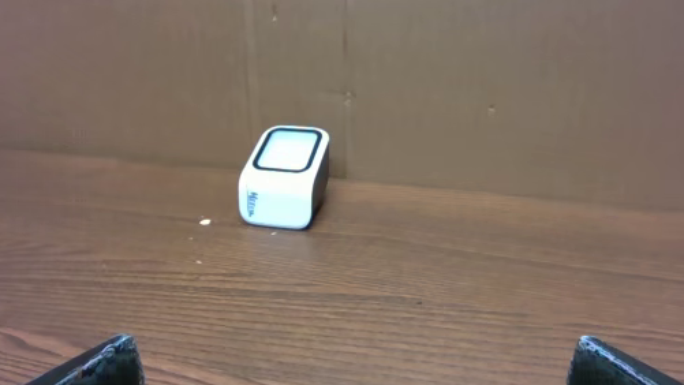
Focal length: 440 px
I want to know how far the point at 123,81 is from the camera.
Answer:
27.4 in from the camera.
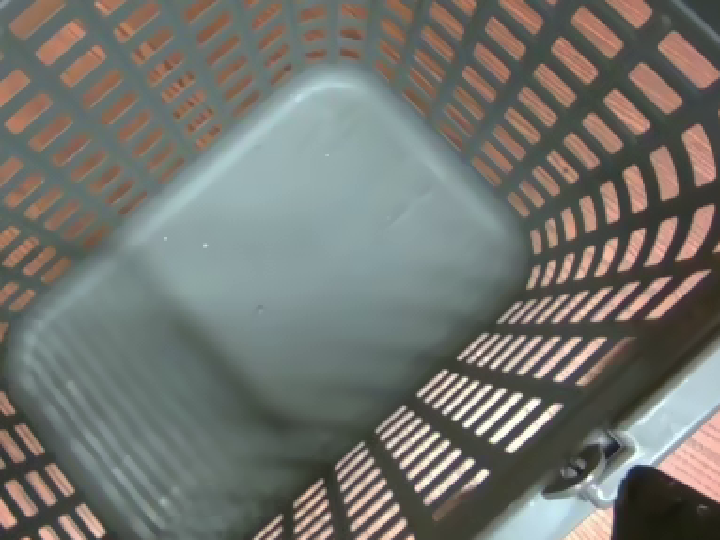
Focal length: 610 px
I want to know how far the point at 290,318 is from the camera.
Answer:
17.2 in from the camera.
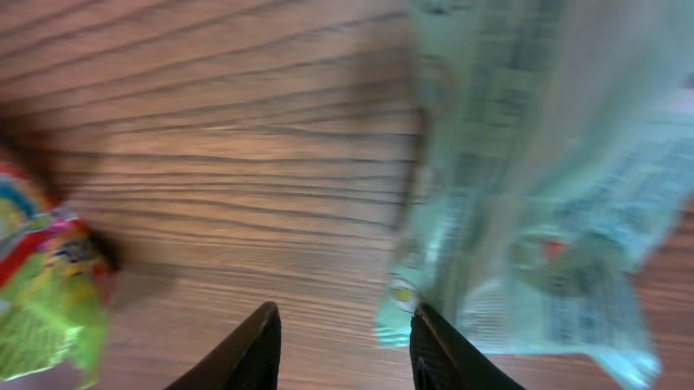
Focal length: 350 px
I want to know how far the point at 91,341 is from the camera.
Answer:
5.9 in from the camera.
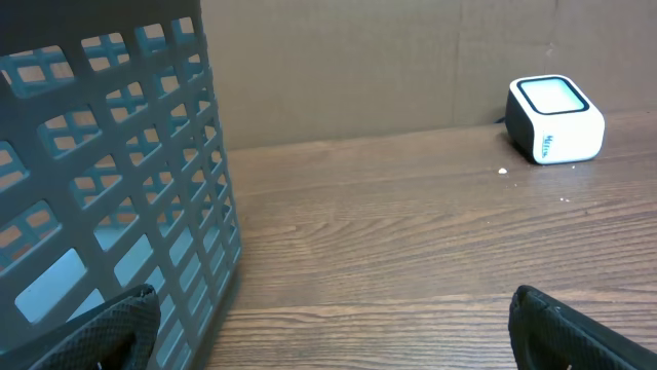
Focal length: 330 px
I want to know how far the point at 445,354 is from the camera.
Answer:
9.8 in from the camera.
